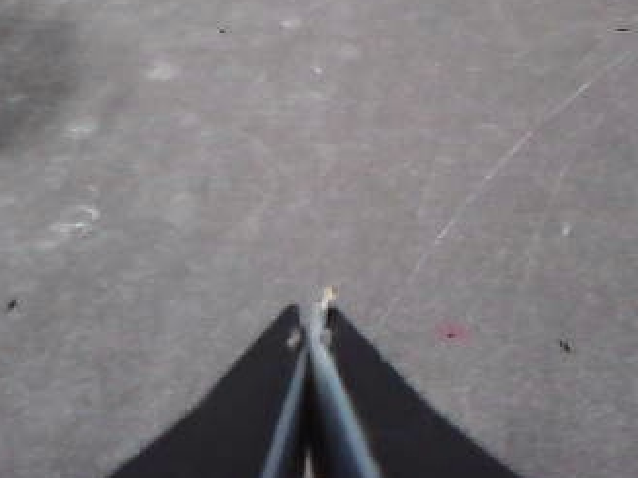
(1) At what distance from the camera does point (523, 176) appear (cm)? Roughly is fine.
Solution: That's 37 centimeters.
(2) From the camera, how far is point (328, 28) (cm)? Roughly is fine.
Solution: Approximately 50 centimeters.
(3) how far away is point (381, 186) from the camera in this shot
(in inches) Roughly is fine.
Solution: Roughly 15 inches from the viewpoint.
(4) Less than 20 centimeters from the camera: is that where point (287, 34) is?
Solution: no
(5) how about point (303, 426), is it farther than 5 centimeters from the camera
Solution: yes
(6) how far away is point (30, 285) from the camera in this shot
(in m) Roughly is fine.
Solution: About 0.33 meters from the camera.
